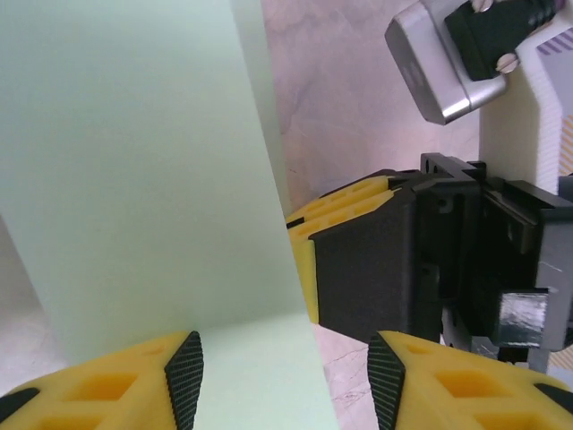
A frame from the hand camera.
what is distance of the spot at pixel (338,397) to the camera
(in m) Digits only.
0.218
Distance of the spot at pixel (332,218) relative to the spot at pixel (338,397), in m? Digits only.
0.140
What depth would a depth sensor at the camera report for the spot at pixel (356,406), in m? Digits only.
0.233
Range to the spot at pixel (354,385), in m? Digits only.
0.228
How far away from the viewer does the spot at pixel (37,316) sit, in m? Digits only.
0.105
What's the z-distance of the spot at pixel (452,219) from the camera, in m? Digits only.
0.117
